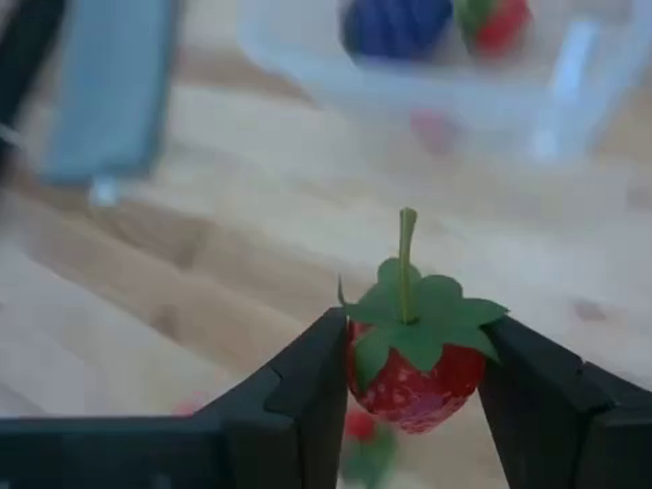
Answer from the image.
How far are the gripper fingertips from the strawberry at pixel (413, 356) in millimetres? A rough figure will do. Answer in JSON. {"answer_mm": 22}
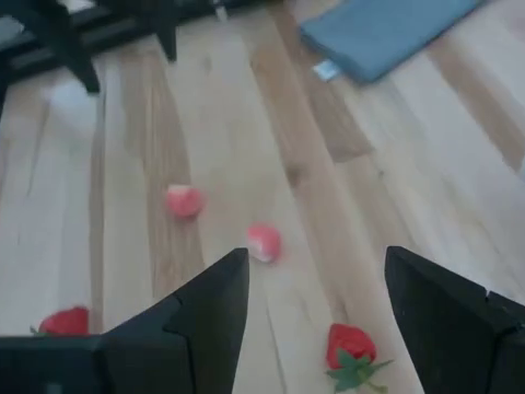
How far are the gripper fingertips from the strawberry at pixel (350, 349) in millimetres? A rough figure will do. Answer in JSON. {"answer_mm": 136}
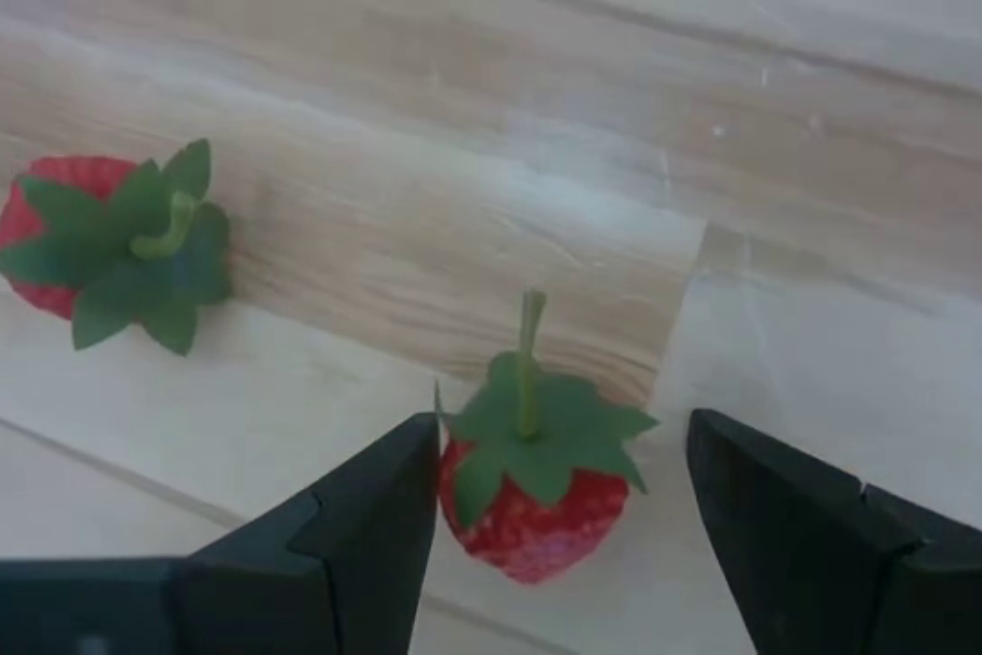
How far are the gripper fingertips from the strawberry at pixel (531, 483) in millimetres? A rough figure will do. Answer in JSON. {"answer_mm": 14}
